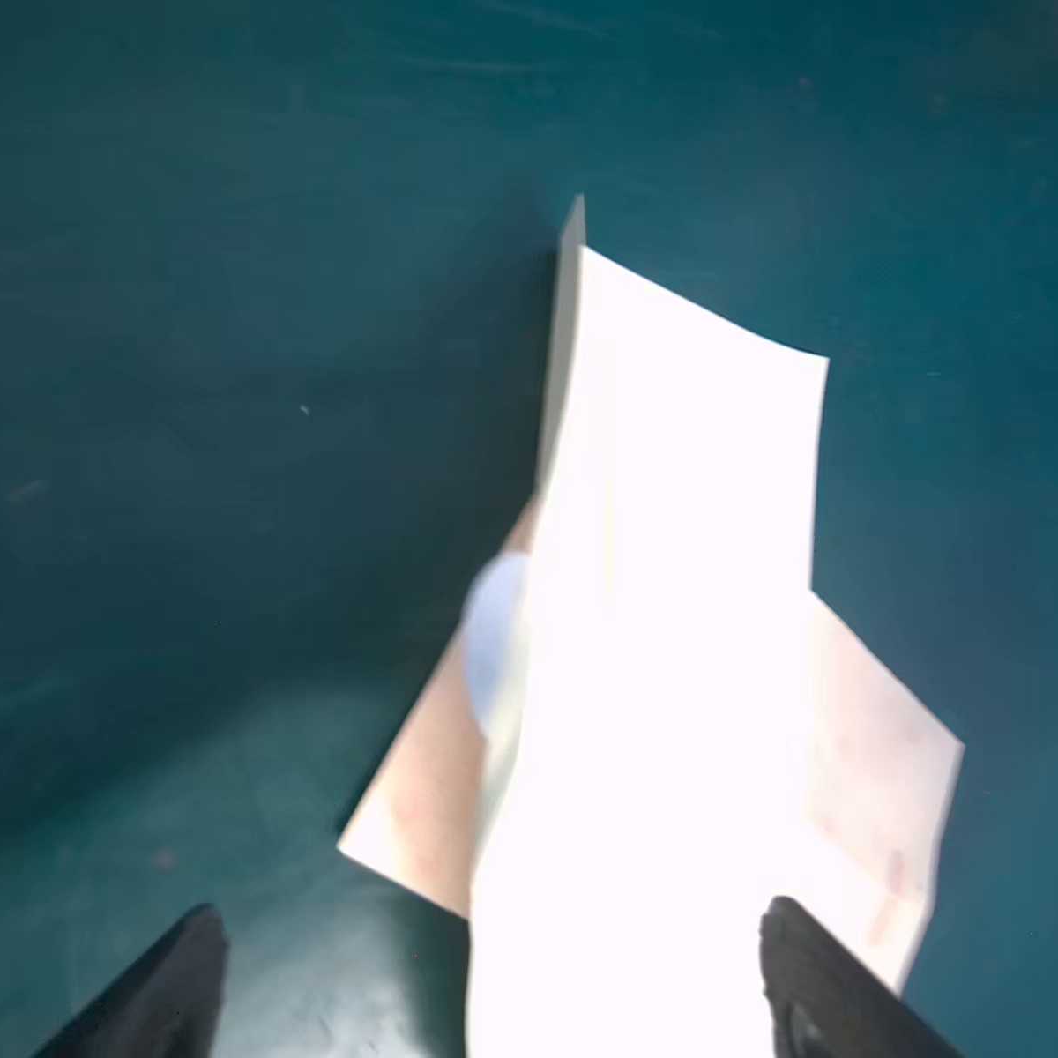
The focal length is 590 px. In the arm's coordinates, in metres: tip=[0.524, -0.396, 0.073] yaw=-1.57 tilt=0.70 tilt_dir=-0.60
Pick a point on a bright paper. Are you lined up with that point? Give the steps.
Bright paper: pixel (664, 640)
Spot straight below the gripper: (398, 813)
Error right in the picture: about 0.081 m
Error up in the picture: about 0.038 m
Picture right, in the arm's axes = (cos(yaw), sin(yaw)) = (cos(-1.57), sin(-1.57)) = (0.001, -1.000)
Picture up, in the arm's axes = (-sin(yaw), cos(yaw)) = (1.000, 0.001)
Move = error right * picture right + error up * picture up = 0.081 * (0.001, -1.000) + 0.038 * (1.000, 0.001) = (0.038, -0.081) m
New position = tip + move = (0.524, -0.396) + (0.038, -0.081) = (0.562, -0.477) m
Length of the move = sqrt(0.038^2 + (-0.081)^2) = 0.089 m
Lined up (within 0.02 m)? 0.089 >= 0.02, so no
